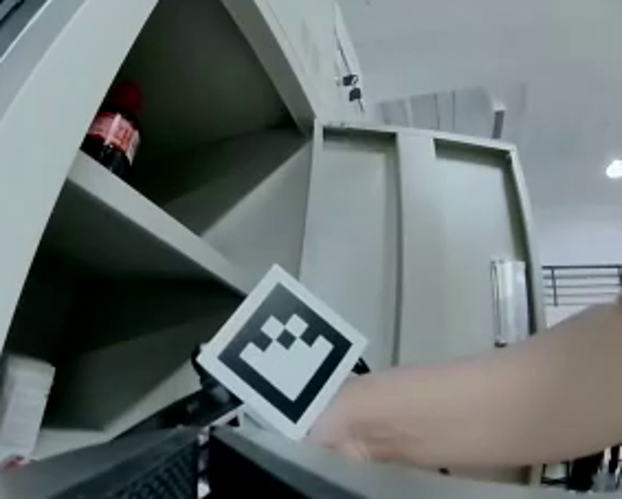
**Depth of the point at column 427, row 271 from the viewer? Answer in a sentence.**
That's 339 millimeters.

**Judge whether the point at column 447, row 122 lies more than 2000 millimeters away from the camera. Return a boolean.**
True

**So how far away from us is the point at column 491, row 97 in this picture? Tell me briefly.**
Maybe 4295 millimeters.

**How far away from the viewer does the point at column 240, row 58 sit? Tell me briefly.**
Maybe 340 millimeters.

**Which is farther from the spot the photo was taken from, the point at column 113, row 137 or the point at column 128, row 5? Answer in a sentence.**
That would be the point at column 113, row 137.

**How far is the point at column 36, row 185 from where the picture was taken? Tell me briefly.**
Roughly 82 millimeters.

